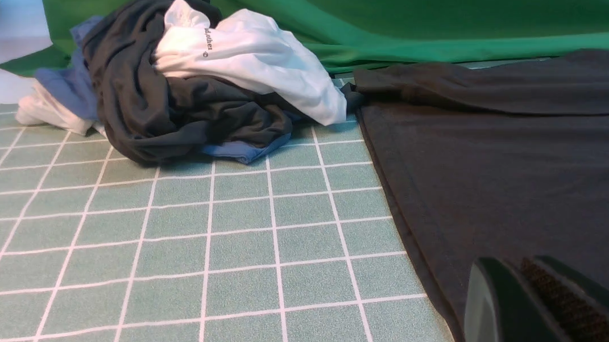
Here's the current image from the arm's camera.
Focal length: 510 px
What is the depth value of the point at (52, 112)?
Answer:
approx. 0.509 meters
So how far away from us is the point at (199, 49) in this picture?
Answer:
approx. 0.451 meters
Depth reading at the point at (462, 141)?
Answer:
approx. 0.467 meters
